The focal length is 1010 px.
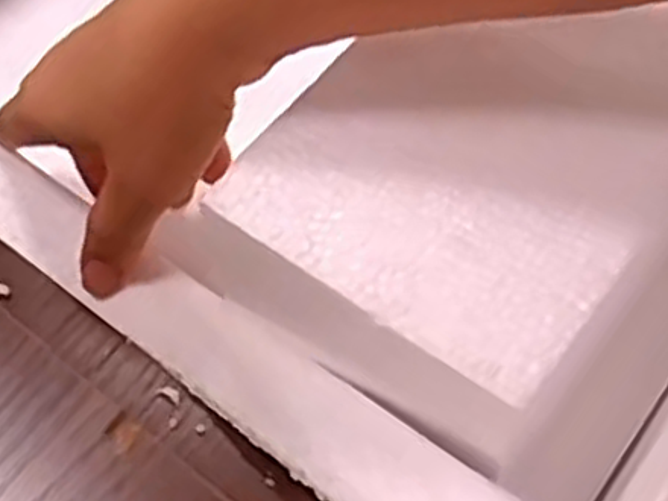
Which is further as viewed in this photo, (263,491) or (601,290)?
(263,491)

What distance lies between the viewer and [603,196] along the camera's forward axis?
0.297 metres

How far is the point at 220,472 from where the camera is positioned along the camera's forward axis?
0.332 metres

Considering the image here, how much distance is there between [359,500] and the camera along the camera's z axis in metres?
0.303

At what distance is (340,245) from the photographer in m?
0.286

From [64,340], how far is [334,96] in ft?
0.440

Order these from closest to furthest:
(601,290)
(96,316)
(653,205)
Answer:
(601,290)
(653,205)
(96,316)

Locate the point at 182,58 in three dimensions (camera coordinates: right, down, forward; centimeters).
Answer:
(-4.4, -5.6, 29.1)

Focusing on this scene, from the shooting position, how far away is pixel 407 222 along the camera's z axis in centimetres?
28.9

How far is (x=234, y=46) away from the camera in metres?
0.290

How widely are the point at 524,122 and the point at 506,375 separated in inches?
3.37

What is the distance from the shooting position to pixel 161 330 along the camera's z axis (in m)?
0.355

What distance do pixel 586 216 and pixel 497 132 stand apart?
0.126 feet

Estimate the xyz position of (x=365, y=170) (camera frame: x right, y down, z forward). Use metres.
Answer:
(0.009, -0.024, 0.299)

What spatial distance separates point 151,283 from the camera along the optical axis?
364 millimetres

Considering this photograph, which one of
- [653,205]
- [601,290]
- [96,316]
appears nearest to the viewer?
[601,290]

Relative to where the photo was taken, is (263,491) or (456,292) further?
(263,491)

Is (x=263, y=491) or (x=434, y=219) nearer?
(x=434, y=219)

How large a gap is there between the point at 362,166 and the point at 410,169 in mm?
14

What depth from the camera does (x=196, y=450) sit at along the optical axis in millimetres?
336

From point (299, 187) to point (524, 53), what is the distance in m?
0.088

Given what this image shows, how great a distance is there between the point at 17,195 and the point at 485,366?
0.208 metres

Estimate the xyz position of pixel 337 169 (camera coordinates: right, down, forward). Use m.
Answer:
(0.001, -0.024, 0.299)
